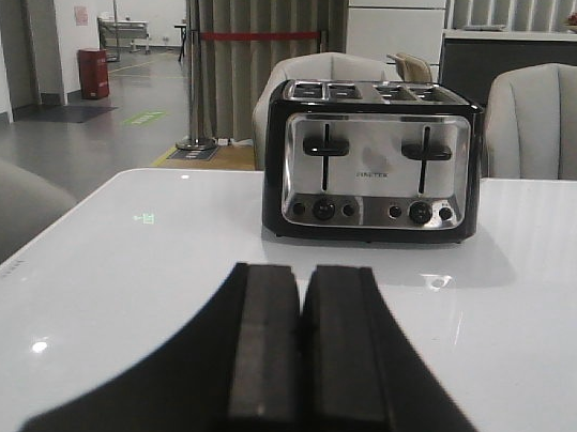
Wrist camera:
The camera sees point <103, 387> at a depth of 2.8 in.
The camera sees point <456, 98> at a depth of 25.3 in.
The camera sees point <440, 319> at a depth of 19.6 in.
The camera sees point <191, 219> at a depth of 28.7 in.
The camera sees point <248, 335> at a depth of 3.5 in.
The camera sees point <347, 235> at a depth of 25.1 in.
